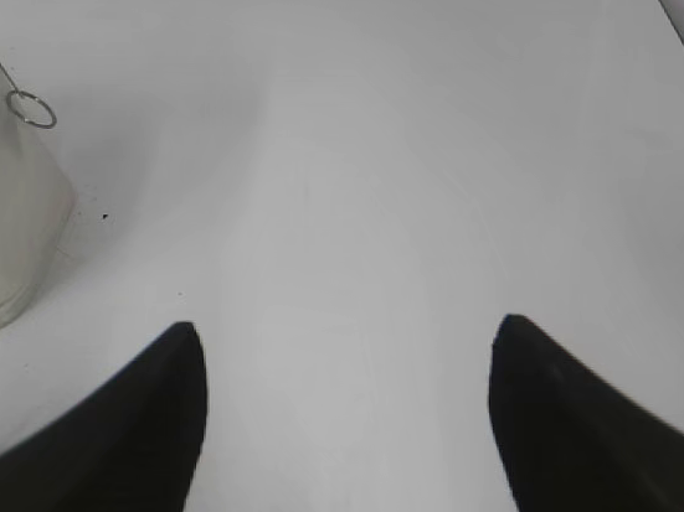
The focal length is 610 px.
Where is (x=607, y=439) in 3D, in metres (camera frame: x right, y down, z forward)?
(0.034, 0.023, 0.077)

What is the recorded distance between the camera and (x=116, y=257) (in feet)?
1.31

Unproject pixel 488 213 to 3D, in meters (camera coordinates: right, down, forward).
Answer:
(0.099, -0.028, 0.407)

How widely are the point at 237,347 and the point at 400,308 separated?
0.10 m

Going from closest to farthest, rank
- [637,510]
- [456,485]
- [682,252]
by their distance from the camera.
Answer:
[637,510] → [456,485] → [682,252]

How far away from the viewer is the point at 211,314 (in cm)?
37.5

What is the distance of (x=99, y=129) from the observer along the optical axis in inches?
18.36

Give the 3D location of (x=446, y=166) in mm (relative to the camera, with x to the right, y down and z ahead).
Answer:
(74, -64, 432)

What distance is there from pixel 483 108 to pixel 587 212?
0.12 meters

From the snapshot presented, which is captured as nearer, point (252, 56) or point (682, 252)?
point (682, 252)

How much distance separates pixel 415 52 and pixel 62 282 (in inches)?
12.60

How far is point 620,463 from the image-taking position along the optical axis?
0.236 ft

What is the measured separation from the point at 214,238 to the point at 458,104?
8.37 inches

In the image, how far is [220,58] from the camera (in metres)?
0.51

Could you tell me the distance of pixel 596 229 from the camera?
39.7cm

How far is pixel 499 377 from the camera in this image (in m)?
0.12

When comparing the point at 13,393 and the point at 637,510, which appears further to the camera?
the point at 13,393

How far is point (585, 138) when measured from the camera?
0.44m

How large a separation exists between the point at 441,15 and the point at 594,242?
255 millimetres

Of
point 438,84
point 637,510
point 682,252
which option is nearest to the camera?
point 637,510

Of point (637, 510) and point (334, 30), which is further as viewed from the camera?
point (334, 30)

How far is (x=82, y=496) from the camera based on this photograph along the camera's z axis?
7.0 centimetres

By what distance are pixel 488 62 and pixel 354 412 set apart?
0.31 metres
